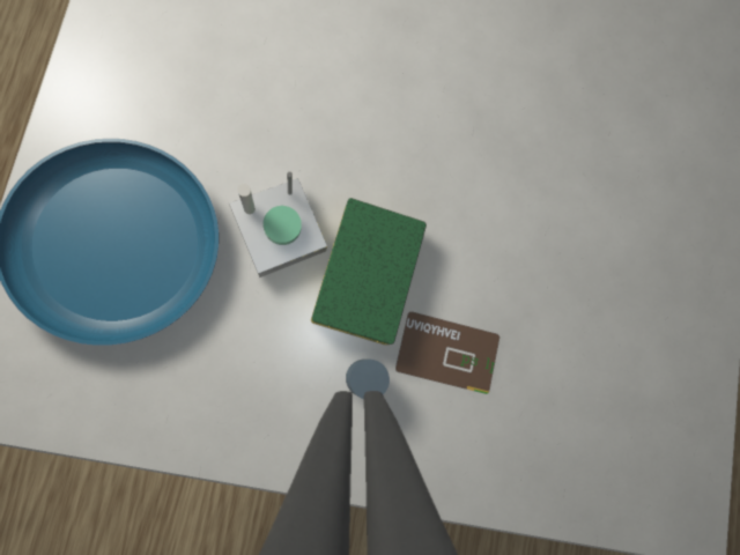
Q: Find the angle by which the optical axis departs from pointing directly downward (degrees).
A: Approximately 12 degrees.
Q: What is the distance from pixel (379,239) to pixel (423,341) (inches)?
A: Approximately 4 inches.
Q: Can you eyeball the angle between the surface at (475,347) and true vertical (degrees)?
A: Approximately 90 degrees.
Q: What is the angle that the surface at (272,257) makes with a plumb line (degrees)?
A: Approximately 90 degrees.
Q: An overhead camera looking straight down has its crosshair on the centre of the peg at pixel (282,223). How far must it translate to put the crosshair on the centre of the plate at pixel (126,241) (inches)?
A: Approximately 5 inches.
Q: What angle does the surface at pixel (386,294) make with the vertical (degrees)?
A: Approximately 90 degrees.
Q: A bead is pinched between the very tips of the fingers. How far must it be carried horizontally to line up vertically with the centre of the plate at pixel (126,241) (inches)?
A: Approximately 8 inches.
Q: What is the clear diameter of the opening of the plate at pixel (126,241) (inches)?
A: Approximately 6 inches.
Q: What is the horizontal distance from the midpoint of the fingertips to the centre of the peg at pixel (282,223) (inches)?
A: Approximately 5 inches.
